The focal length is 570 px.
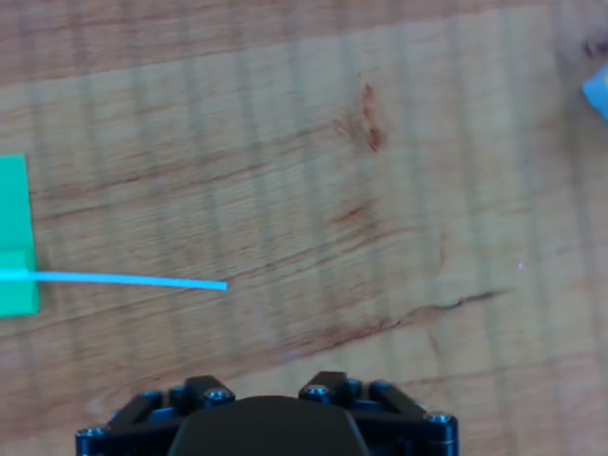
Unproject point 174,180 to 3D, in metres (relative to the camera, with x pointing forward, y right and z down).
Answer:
(0.438, -0.100, -0.037)

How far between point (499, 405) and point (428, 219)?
15.6 cm

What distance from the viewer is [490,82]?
0.446 m

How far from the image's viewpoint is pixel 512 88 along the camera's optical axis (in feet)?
1.468

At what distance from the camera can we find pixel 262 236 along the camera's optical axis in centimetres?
44.3

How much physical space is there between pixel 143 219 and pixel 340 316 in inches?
6.71

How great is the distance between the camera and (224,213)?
1.450 feet

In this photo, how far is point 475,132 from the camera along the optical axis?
0.447m

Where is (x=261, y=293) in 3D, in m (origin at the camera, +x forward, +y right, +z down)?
(0.445, -0.033, 0.051)

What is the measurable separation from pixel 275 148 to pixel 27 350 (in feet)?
0.822

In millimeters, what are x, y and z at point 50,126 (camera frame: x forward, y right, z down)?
(433, -195, -79)

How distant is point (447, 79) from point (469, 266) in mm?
144

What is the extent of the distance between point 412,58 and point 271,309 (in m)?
0.220

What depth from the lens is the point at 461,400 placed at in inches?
17.86

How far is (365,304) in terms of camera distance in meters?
0.448

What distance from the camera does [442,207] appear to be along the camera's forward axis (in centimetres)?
44.8

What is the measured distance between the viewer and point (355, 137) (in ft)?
1.455

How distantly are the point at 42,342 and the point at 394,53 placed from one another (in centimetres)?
35.3
